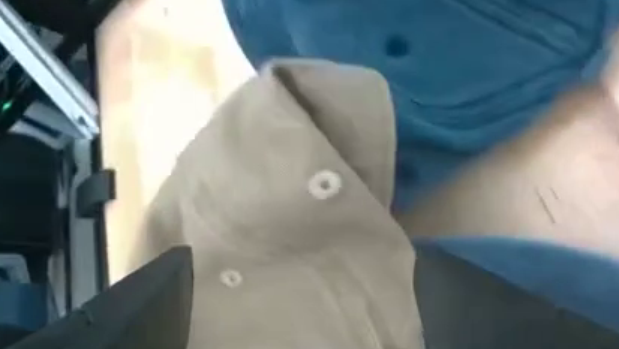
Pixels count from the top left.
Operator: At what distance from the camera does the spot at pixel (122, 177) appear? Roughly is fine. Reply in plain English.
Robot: The depth of the spot at pixel (122, 177) is 375 mm.
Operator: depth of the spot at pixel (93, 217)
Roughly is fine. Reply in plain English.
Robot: The spot at pixel (93, 217) appears at a camera distance of 396 mm.
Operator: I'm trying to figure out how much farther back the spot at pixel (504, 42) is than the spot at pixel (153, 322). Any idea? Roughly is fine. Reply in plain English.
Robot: The additional distance from the camera to the spot at pixel (504, 42), beyond the spot at pixel (153, 322), is 104 mm.
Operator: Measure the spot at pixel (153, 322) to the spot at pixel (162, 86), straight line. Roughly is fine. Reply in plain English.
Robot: The spot at pixel (153, 322) and the spot at pixel (162, 86) are 308 mm apart.
